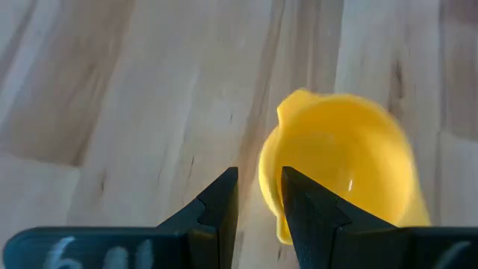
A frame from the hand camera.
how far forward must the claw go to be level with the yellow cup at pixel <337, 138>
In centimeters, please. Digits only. 3.1
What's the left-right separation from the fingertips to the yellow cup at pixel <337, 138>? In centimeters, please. right 4.4
